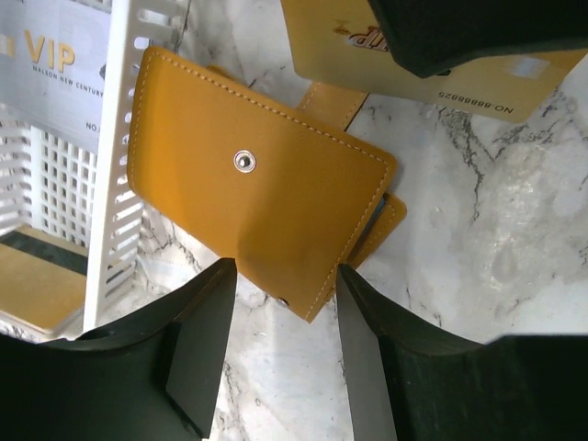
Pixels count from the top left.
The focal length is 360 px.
1. Suppose the white basket at (68,192) and a cup placed at the exact middle of the image trade positions. Which way does the cup travel, right or left?
[A] right [B] left
[B] left
2. Suppose the picture is rotated 360 degrees. Which side of the gripper would the silvery-white card at (53,41) then be on, right or left?
[A] right [B] left
[B] left
